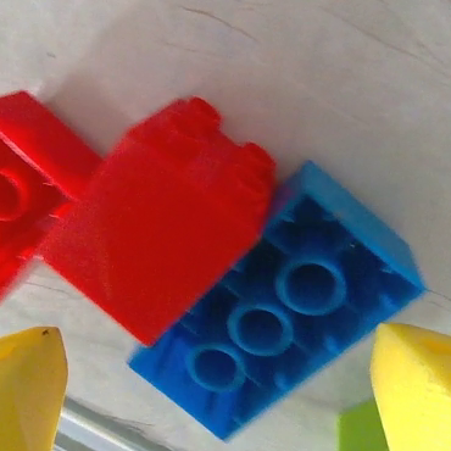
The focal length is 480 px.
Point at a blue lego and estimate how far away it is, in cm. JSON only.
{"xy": [329, 272], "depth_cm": 10.1}
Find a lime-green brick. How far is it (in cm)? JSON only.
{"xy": [362, 436], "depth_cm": 12.5}
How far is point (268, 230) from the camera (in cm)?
10.1
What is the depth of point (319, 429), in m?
0.139
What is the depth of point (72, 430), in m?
0.162
